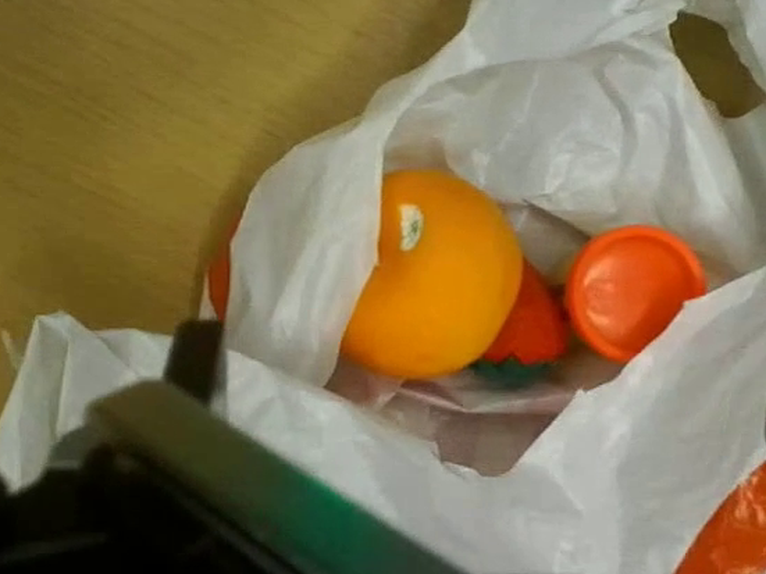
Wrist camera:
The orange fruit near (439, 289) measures 49 mm across.
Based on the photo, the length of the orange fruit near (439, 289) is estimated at 70 mm.
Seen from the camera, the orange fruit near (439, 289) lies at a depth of 340 mm.
